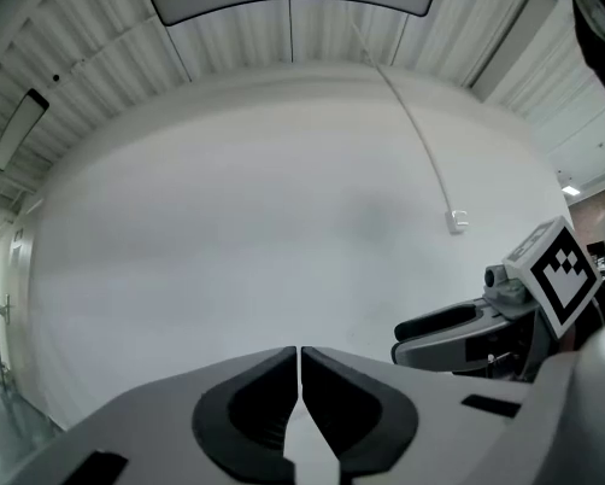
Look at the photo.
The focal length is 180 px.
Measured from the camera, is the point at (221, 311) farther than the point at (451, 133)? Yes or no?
no
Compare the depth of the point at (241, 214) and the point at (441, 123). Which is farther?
the point at (441, 123)
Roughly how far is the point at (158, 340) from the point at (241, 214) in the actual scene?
around 59 cm
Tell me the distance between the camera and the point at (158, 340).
around 53 cm
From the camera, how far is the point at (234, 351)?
around 53 cm
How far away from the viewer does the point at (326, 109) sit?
around 78 cm
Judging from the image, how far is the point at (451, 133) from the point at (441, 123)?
around 8 cm
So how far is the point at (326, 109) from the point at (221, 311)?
around 99 cm
